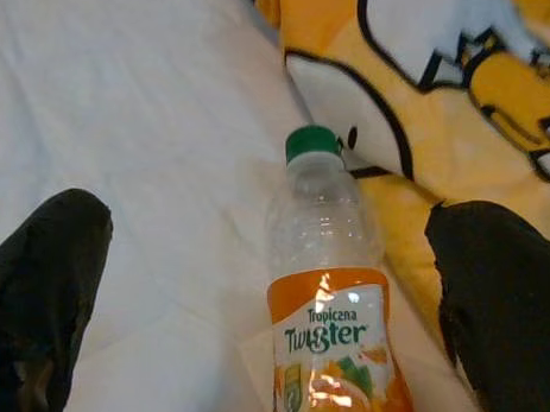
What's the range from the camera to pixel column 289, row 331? 7.6 inches
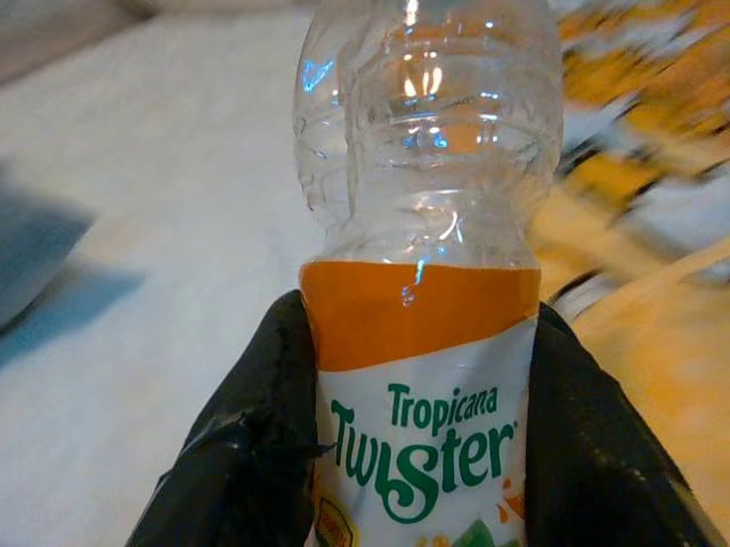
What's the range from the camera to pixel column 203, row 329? 14.2 inches
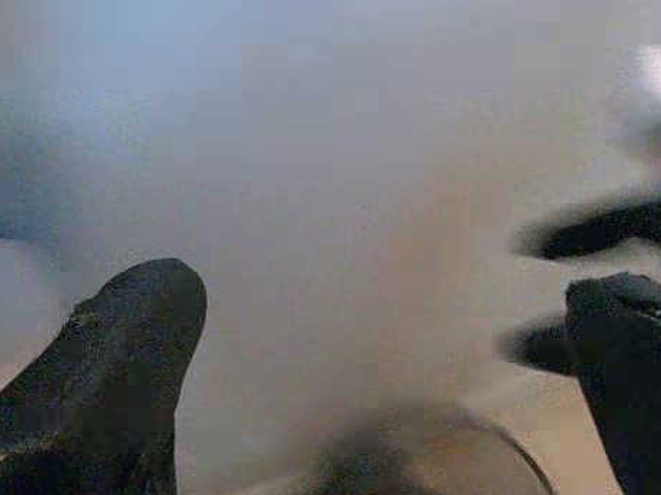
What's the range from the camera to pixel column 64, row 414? 2.4 inches
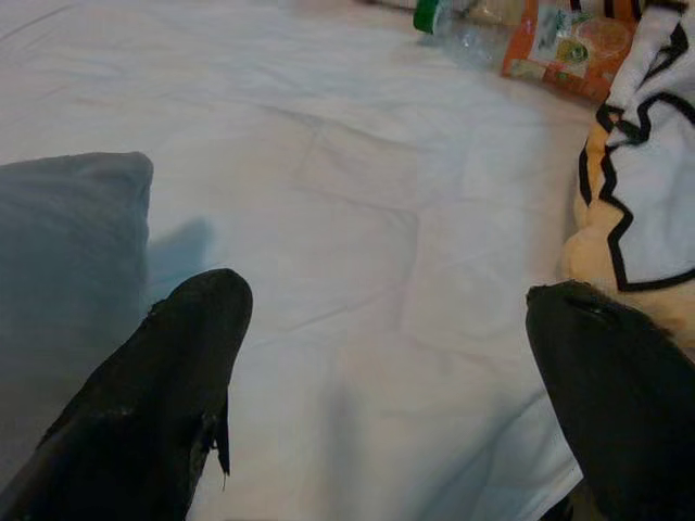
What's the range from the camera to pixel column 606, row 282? 9.2 inches
